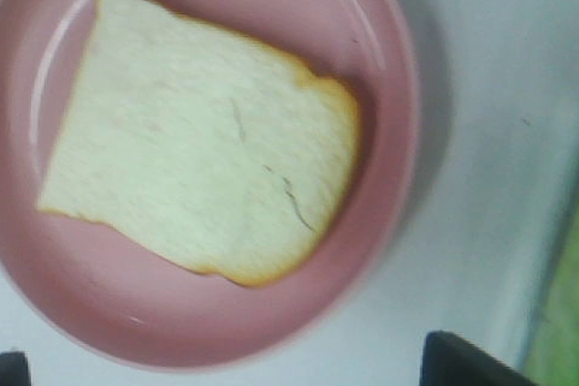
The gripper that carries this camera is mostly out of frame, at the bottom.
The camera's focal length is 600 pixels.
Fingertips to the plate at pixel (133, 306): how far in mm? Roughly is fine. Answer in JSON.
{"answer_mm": 169}
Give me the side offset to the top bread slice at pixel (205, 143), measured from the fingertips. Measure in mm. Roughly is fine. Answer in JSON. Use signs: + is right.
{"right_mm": -1}
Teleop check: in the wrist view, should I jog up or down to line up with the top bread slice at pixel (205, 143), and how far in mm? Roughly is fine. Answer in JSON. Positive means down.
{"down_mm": -18}
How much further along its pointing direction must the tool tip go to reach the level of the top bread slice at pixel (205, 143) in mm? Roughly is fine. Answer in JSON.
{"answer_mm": 136}
